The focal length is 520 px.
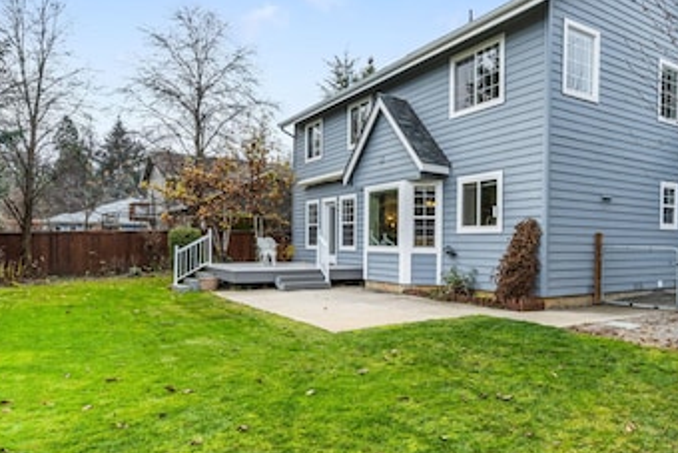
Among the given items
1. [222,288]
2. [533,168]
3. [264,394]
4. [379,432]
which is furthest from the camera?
[222,288]

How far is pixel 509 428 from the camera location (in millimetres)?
3770

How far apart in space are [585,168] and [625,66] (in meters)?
2.82

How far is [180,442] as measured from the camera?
3868 mm

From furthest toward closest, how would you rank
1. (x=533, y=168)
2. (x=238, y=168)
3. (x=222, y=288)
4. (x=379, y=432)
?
(x=238, y=168), (x=222, y=288), (x=533, y=168), (x=379, y=432)

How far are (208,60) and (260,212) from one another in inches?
342

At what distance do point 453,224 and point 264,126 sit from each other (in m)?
14.1

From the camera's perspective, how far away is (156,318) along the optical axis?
9803 millimetres

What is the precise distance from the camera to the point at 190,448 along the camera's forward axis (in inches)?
147

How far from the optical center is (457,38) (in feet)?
37.3

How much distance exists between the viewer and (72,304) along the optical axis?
11718 millimetres

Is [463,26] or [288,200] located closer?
[463,26]

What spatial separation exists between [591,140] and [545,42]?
2.21 m

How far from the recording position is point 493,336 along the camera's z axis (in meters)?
6.69

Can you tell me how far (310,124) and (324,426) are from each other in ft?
55.0

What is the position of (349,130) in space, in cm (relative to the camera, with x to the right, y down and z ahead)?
(50, -304, 1706)

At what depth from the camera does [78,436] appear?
4066mm

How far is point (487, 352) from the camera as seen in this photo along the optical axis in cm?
593

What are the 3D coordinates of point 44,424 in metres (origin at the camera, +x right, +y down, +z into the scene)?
(-2.24, 1.56, 4.37)

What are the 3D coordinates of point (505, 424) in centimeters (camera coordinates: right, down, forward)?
(132, 156, 385)

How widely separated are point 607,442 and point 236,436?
8.92 feet

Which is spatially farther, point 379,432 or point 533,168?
point 533,168

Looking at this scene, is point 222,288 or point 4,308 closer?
point 4,308
